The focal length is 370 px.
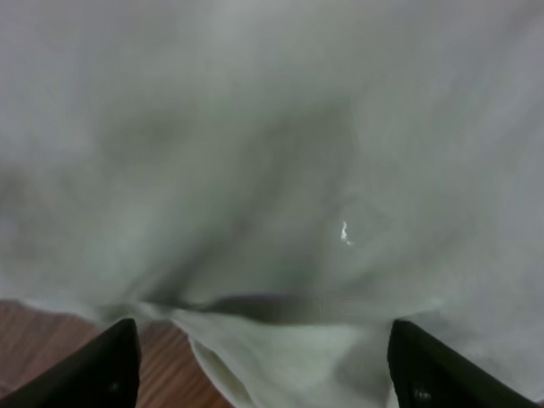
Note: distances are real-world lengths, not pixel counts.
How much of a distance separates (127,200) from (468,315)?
8.3 centimetres

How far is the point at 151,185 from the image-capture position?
81mm

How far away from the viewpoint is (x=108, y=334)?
8.0 cm

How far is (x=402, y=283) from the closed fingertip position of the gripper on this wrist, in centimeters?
3.6

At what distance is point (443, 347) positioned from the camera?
7.6 centimetres

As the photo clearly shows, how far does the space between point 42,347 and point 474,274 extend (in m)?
0.210

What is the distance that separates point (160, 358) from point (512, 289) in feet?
0.533

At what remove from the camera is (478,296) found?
8.3cm

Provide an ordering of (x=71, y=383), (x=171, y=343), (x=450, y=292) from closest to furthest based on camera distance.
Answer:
(x=71, y=383) < (x=450, y=292) < (x=171, y=343)

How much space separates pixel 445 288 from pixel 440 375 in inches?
0.86

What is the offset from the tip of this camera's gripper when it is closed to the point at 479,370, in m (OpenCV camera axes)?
(0.038, -0.004, -0.028)

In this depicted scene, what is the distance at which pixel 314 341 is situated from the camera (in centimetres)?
9.7

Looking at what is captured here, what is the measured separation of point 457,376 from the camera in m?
0.064

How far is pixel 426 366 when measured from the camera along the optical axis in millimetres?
75

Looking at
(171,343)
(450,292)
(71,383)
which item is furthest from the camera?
(171,343)

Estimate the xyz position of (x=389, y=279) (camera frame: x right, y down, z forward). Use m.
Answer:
(0.027, 0.018, 0.085)

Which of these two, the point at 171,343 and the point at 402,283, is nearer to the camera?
the point at 402,283

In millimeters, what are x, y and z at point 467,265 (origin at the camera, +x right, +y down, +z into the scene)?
(44, 14, 83)

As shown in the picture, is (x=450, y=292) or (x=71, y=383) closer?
(x=71, y=383)

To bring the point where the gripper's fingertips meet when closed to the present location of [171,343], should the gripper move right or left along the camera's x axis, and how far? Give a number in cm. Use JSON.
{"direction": "left", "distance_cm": 4.9}

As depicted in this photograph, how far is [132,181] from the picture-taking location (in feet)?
0.268

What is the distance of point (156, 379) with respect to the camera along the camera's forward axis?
191 millimetres

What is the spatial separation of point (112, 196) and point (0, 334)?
0.566 ft

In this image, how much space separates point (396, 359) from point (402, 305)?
0.015 metres

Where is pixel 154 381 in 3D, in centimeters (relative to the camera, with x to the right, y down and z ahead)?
(-6.1, 9.3, 19.2)
